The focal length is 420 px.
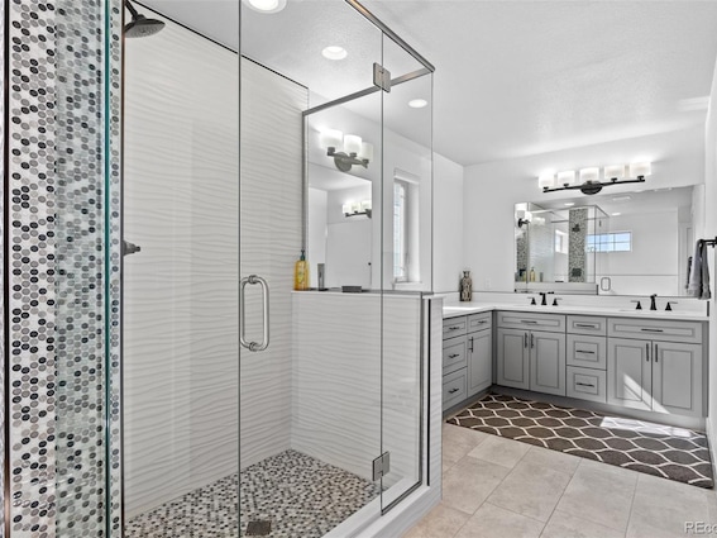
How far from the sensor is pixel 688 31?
86.8 inches

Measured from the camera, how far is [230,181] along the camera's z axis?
5.77 ft

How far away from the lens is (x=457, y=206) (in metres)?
4.94

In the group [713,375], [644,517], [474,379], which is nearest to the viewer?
[644,517]

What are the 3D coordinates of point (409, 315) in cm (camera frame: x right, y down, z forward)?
(27, 25, 226)

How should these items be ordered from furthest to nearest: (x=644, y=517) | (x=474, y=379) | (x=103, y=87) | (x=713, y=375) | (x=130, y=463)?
1. (x=474, y=379)
2. (x=713, y=375)
3. (x=644, y=517)
4. (x=130, y=463)
5. (x=103, y=87)

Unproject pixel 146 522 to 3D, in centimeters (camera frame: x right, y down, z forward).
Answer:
(-86, 102, 171)

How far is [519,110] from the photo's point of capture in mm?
3332

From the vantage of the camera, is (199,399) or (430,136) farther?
(430,136)

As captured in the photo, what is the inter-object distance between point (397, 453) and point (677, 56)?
2.79 meters

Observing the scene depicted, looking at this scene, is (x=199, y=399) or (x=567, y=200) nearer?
(x=199, y=399)

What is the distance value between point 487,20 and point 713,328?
232 cm

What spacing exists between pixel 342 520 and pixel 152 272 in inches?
53.7

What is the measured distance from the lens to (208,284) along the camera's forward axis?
5.82 ft

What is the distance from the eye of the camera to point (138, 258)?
5.10ft

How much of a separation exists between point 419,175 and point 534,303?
106 inches

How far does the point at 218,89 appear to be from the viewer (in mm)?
1736

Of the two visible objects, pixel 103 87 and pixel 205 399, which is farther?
pixel 205 399

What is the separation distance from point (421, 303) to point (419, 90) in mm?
1239

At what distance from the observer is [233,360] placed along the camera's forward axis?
1779 millimetres

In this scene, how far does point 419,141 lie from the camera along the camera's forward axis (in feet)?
8.37

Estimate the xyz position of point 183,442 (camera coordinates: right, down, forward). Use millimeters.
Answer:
(-754, 749, 1823)

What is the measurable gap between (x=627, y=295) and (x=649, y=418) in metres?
1.15
